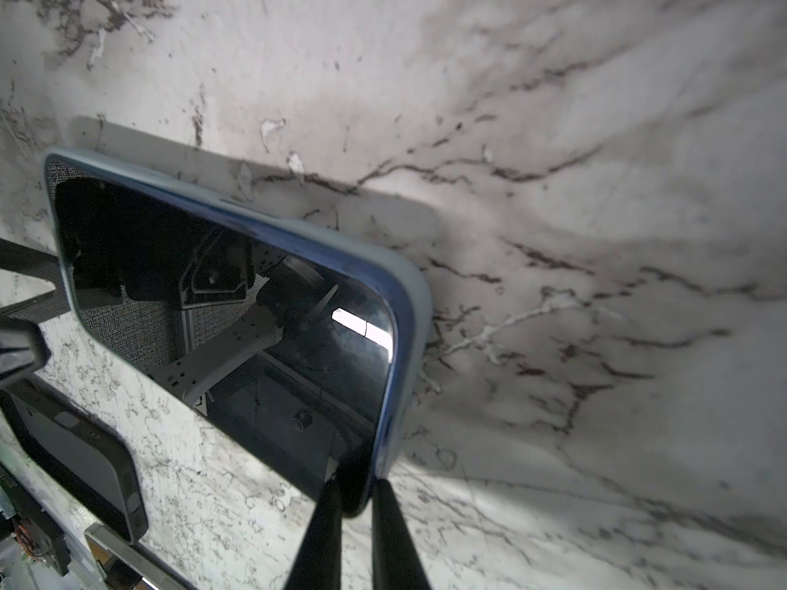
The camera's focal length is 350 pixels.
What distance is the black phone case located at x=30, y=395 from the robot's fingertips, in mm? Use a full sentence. The separation between the fingertips and the black phone case located at x=30, y=395 measures 255 mm.
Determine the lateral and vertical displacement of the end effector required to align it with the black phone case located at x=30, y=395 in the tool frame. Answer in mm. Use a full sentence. To line the gripper up with the black phone case located at x=30, y=395 in its own frame, it should move 214 mm to the left and 69 mm down.
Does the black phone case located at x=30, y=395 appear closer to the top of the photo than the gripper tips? Yes.
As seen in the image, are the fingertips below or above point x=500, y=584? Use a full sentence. The fingertips appear above point x=500, y=584 in the image.
